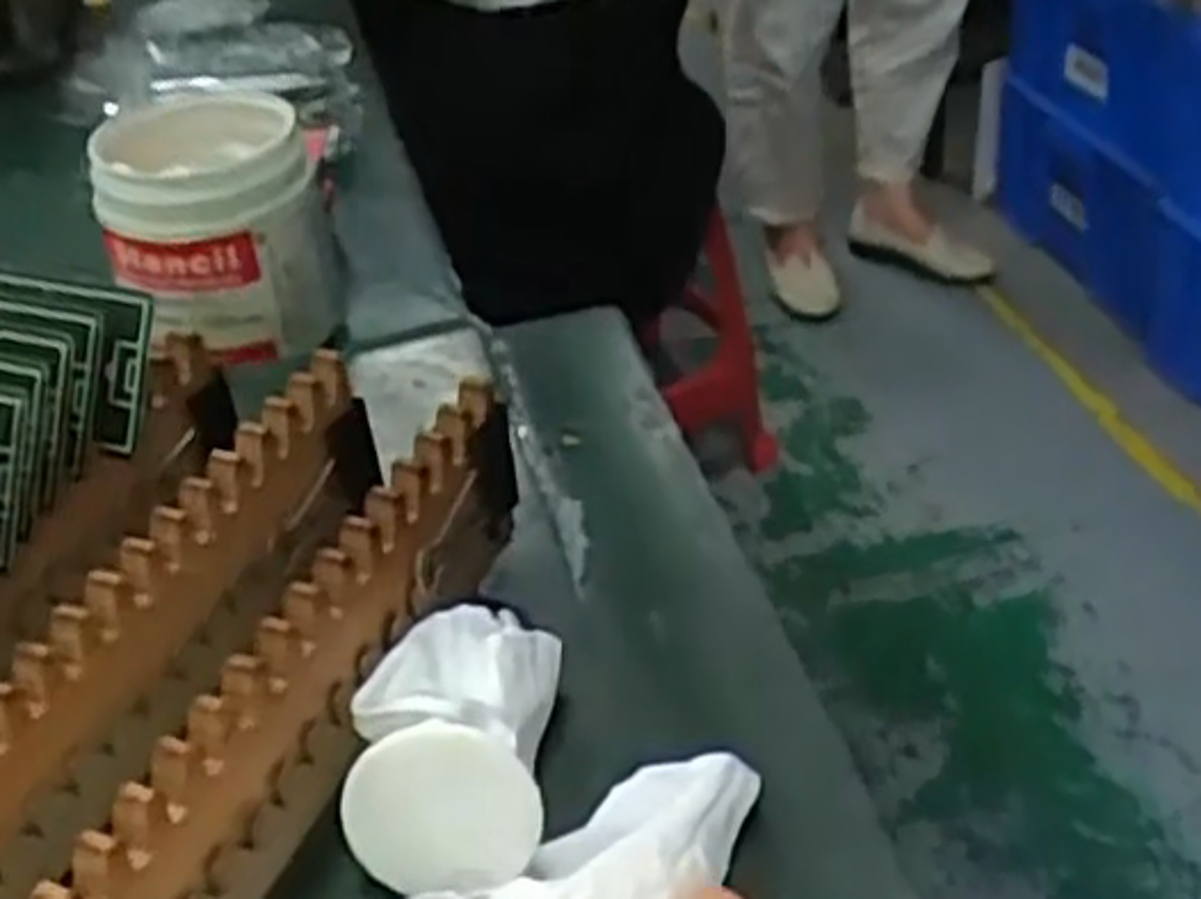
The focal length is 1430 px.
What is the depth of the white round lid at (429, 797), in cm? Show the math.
Opposite edges: (338, 807), (544, 808)
True span ~ 5.5 cm
Span in the image = sqrt((544 - 338)**2 + (808 - 807)**2) = 206 px
Distance = focal length * true span / span in the image = 1430 * 5.5 / 206 = 38.2 cm
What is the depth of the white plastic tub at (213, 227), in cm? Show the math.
Opposite edges: (225, 92), (225, 364)
True span ~ 12.3 cm
Span in the image = 364 - 92 = 272 px
Distance = focal length * true span / span in the image = 1430 * 12.3 / 272 = 64.7 cm
